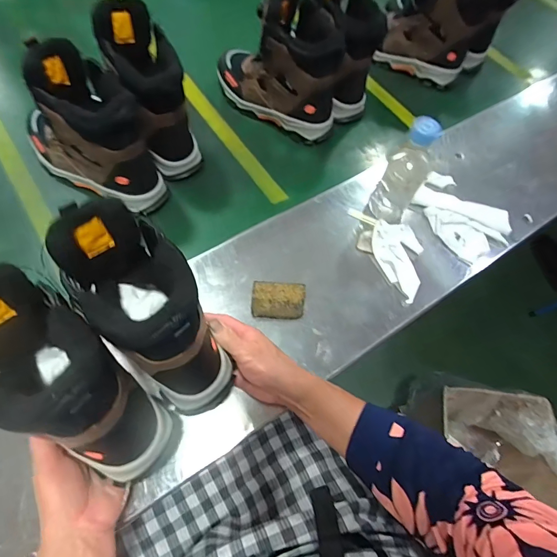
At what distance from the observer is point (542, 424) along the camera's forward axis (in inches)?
34.18

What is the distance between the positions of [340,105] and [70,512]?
2.261 ft

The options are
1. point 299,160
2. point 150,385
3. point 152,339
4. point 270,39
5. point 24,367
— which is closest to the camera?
point 152,339

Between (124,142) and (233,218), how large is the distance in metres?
0.195

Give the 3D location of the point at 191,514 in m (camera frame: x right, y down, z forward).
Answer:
(-0.110, 0.297, 0.459)

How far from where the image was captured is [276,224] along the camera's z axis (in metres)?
0.551

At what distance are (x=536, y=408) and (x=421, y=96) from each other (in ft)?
2.548

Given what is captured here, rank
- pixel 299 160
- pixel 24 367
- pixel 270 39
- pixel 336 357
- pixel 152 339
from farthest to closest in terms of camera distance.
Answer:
pixel 299 160, pixel 270 39, pixel 336 357, pixel 24 367, pixel 152 339

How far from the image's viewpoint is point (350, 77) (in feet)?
2.068

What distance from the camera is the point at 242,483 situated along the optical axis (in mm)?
472

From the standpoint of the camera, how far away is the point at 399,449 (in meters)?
0.351

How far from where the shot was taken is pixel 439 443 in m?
0.354

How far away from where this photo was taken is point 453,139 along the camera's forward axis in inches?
26.58

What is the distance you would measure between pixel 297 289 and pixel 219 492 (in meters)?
0.284

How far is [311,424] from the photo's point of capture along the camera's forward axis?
0.391m

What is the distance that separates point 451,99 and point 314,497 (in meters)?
0.843

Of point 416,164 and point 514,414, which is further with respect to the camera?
point 514,414

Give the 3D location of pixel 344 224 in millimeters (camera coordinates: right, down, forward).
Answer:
(101, -84, 560)

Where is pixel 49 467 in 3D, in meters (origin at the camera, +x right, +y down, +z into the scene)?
(-0.205, 0.169, 0.325)

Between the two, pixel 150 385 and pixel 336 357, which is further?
pixel 336 357

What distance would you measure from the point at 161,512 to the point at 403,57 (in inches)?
36.45

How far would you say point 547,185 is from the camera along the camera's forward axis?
0.737m

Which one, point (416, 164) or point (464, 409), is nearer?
point (416, 164)
